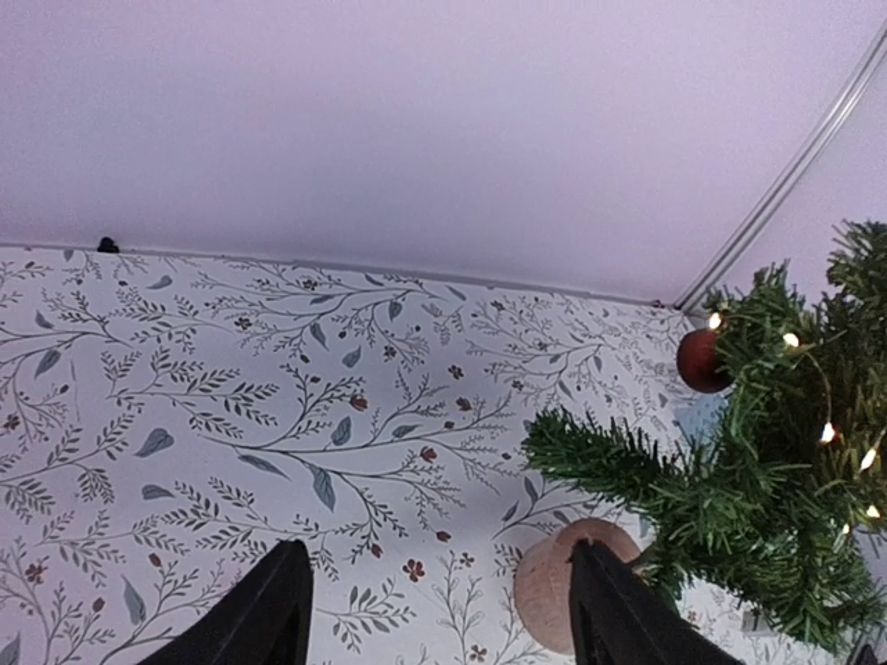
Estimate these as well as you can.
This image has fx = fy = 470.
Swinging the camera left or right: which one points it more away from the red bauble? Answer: Left.
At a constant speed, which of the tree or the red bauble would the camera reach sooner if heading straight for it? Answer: The tree.
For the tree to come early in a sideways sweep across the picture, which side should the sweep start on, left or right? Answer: Right.
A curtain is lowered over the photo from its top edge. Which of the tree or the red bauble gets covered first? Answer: The red bauble.
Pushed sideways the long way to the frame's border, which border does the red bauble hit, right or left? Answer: Left.
